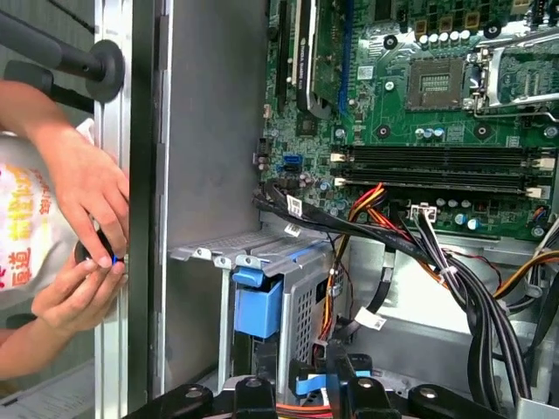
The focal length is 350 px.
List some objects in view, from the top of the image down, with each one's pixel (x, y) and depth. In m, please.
1. metal computer case: [198, 70]; 0.258 m
2. green computer motherboard: [452, 106]; 0.270 m
3. black cable bundle: [272, 200]; 0.294 m
4. black cable bundle: [485, 314]; 0.206 m

